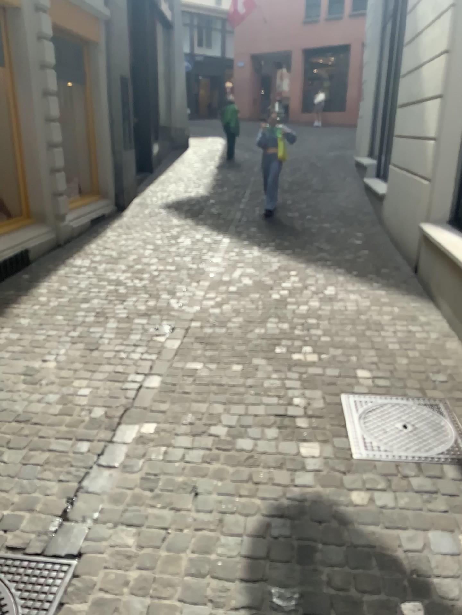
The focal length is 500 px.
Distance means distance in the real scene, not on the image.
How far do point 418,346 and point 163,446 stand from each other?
200 centimetres

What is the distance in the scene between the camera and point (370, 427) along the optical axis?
2643 millimetres

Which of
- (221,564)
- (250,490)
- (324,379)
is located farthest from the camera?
(324,379)

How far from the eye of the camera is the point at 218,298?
458cm

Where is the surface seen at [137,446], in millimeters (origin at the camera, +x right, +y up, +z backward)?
(-466, -734, -2518)

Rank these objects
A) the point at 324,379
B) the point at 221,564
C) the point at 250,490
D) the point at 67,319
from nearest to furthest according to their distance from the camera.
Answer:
the point at 221,564 < the point at 250,490 < the point at 324,379 < the point at 67,319

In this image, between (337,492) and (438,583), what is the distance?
529 millimetres

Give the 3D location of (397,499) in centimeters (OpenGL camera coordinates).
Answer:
(71, -85, -214)

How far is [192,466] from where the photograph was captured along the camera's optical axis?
237 cm

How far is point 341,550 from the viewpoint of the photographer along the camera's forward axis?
1.90 m

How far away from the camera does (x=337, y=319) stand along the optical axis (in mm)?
4035

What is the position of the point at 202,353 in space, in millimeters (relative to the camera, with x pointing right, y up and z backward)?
(-195, -367, -3512)

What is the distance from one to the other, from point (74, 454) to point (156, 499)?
54 centimetres

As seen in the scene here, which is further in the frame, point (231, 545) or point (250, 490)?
point (250, 490)

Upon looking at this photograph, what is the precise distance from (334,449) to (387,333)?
4.96 ft

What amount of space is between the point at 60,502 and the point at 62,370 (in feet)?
4.03

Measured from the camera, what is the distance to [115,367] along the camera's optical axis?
10.8 feet

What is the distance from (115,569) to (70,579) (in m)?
0.16

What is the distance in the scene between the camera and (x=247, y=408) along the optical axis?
284 centimetres

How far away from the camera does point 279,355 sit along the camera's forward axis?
347 cm

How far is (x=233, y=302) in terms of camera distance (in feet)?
14.6

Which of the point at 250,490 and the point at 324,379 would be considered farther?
the point at 324,379
